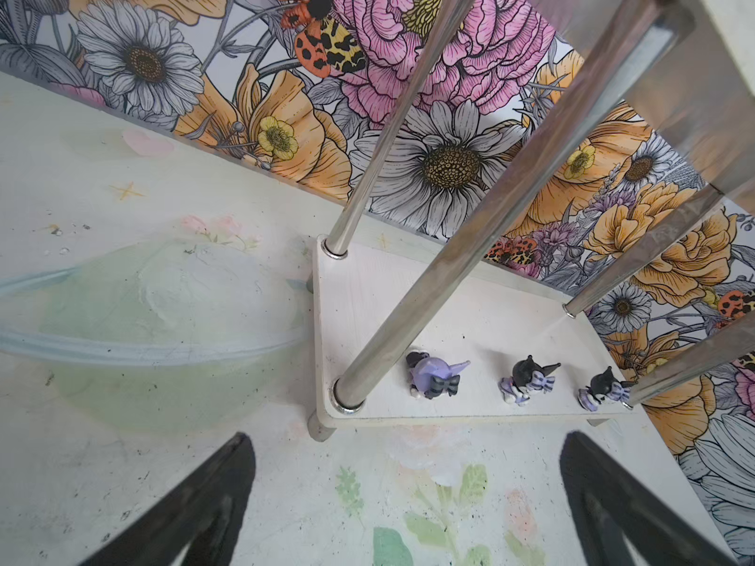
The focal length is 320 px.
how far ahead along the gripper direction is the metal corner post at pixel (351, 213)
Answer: roughly 25.0 cm
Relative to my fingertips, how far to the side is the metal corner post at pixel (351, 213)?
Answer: left: 5.6 cm
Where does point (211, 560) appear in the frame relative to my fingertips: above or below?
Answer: below
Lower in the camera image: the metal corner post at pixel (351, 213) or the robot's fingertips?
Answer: the robot's fingertips
